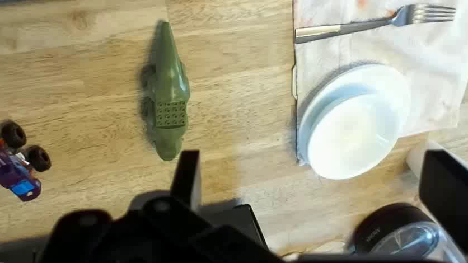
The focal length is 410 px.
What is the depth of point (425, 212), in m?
0.713
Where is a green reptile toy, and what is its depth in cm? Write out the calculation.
Pixel: (171, 95)
Opposite edges: (166, 21), (169, 160)
Size in pixels = √((169 − 166)² + (160 − 21)²) = 139 px
Real size ≈ 15.5 cm
Depth = focal length × real size / size in pixels = 410 × 15.5 / 139 = 45.7 cm
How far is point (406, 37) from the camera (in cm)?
52.7
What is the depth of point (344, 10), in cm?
48.1
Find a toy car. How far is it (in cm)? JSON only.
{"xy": [8, 164], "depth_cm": 43.3}
